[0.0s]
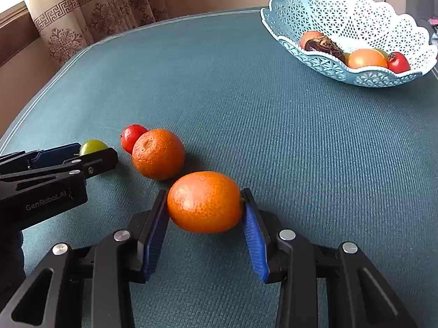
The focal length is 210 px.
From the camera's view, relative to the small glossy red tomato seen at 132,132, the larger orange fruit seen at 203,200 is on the right.
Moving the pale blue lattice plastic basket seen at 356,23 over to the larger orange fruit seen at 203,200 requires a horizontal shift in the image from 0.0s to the left.
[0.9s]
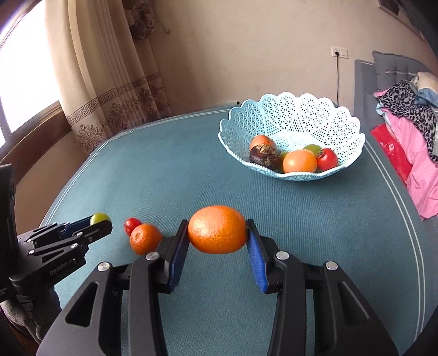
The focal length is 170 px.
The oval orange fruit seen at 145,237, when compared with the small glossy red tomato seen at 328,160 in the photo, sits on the left.
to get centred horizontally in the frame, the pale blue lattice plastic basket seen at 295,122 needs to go left.
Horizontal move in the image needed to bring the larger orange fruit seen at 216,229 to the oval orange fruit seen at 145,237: left.
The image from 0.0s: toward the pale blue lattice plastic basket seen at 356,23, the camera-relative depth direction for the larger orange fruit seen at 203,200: farther
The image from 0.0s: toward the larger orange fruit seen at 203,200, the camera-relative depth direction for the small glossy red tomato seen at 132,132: closer
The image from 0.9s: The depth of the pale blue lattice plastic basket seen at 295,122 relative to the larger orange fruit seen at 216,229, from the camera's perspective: farther.
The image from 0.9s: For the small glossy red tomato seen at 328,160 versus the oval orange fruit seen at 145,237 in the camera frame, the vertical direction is up.
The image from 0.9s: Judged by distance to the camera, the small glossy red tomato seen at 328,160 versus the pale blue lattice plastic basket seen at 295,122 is closer.
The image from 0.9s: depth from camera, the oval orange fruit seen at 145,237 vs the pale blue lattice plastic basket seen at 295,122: closer
